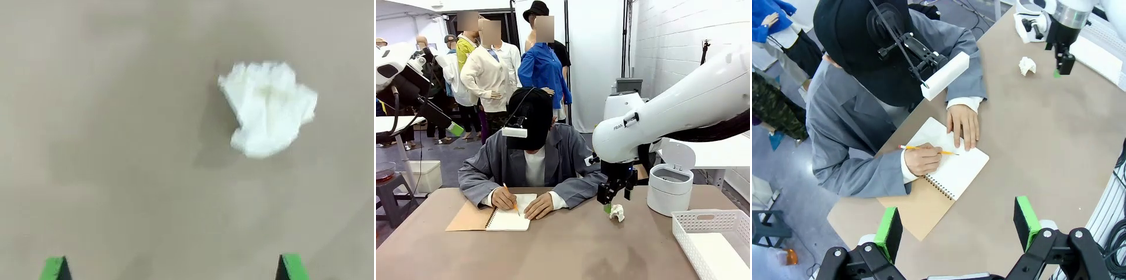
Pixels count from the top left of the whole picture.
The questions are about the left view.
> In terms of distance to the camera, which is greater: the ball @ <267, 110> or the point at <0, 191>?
When the ball @ <267, 110> and the point at <0, 191> are compared by camera distance, the farther is the point at <0, 191>.
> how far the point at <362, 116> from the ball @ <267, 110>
The distance separating the point at <362, 116> and the ball @ <267, 110> is roughly 8.6 cm.
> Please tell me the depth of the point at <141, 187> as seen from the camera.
Relative to the camera, the point at <141, 187> sits at a depth of 23.5 cm.
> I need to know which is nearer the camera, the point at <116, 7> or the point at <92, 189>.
Out of the point at <116, 7> and the point at <92, 189>, closest to the camera is the point at <116, 7>.
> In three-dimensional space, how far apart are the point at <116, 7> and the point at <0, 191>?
Going straight from the point at <116, 7> to the point at <0, 191> covers 14.6 cm.
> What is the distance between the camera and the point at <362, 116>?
From the lens, the point at <362, 116> is about 22.9 cm away.
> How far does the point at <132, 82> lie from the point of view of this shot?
The z-distance from the camera to the point at <132, 82> is 21.3 cm.
